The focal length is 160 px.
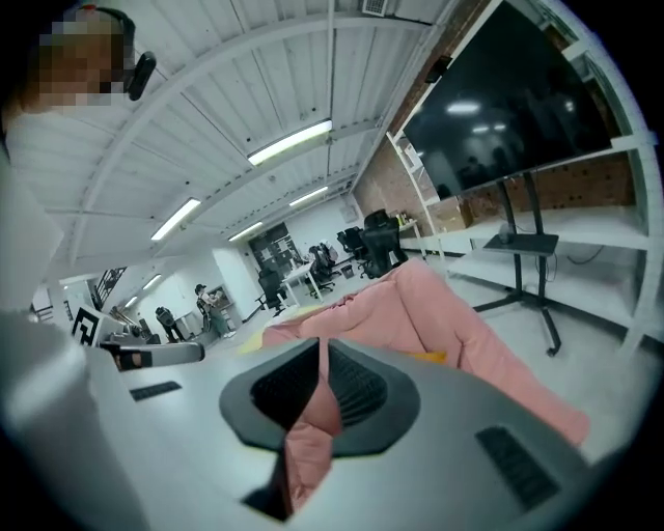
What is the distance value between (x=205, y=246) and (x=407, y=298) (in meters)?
4.83

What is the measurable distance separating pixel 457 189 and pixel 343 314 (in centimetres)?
121.4

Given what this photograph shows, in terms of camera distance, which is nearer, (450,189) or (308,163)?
(450,189)

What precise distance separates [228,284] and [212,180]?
2.71 meters

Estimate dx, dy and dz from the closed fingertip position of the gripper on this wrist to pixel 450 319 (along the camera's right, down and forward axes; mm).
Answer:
(370, 106, 257)

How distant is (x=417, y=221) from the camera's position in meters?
2.80

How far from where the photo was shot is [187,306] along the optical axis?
3.62 metres

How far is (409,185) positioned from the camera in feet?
8.23

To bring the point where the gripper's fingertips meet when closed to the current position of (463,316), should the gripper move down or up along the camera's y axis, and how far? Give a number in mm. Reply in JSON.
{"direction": "down", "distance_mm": 94}

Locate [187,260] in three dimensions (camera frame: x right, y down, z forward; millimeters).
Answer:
(-3902, -109, 3629)

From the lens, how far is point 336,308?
52.5cm

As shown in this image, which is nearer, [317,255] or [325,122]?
[325,122]

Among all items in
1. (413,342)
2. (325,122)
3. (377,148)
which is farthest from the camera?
(377,148)

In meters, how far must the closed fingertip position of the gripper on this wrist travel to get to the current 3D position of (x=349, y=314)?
0.41

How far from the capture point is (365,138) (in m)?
2.79

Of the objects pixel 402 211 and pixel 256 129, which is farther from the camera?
pixel 402 211

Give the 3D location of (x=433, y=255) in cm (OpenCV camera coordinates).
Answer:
(207.8, -17.2, 262.8)

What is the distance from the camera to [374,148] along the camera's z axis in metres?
2.76

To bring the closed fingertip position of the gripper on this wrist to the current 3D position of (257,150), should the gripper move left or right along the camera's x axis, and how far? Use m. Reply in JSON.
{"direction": "left", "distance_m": 0.820}

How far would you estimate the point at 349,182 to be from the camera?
14.711 feet

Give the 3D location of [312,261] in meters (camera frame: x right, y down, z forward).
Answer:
(-0.283, -0.069, 3.872)

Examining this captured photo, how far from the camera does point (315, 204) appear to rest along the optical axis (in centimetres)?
451.0

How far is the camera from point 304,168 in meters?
3.19

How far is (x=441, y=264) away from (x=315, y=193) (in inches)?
138.36

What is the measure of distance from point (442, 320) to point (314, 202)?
4542mm

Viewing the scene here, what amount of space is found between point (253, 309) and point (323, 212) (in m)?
3.54

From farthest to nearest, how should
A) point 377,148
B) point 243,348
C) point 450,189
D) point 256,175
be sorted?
1. point 377,148
2. point 256,175
3. point 450,189
4. point 243,348
